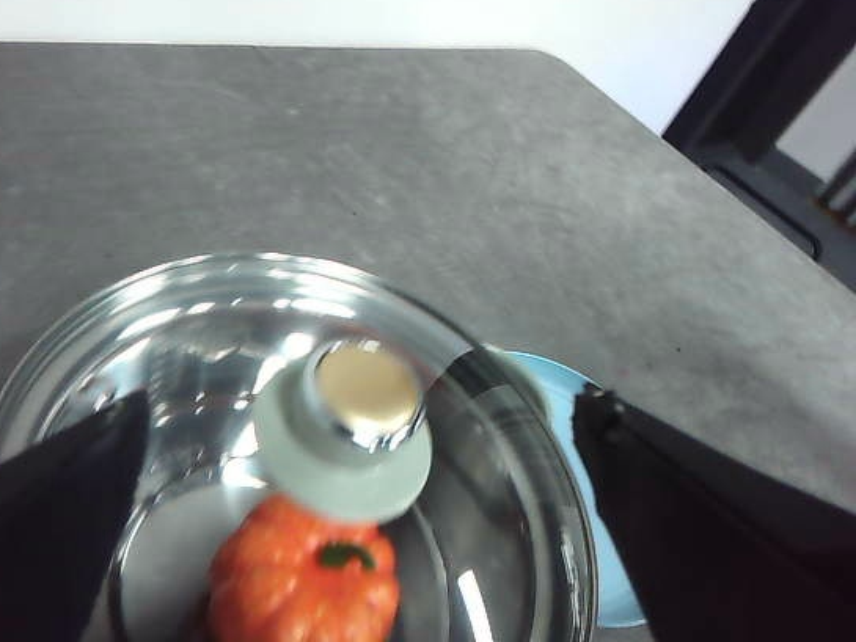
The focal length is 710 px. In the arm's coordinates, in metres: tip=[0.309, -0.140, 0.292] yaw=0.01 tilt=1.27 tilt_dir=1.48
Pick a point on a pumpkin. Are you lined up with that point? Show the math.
Pumpkin: pixel (308, 586)
Where the gripper would land if it went straight down: below the image
Error right in the image ≈ 0.029 m
Error up in the image ≈ 0.057 m
Image right, in the arm's axes = (cos(yaw), sin(yaw)) = (cos(0.01), sin(0.01)) = (1.000, 0.010)
Image up, in the arm's axes = (-sin(yaw), cos(yaw)) = (-0.010, 1.000)
Move = error right · image right + error up · image up = 0.029 · (1.000, 0.010) + 0.057 · (-0.010, 1.000) = (0.028, 0.057) m
Target = tip + move = (0.309, -0.140) + (0.028, 0.057) = (0.337, -0.083) m
Length of the move = √(0.028² + 0.057²) = 0.064 m
Lined up (within 0.02 m)? 0.064 ≥ 0.02, so no
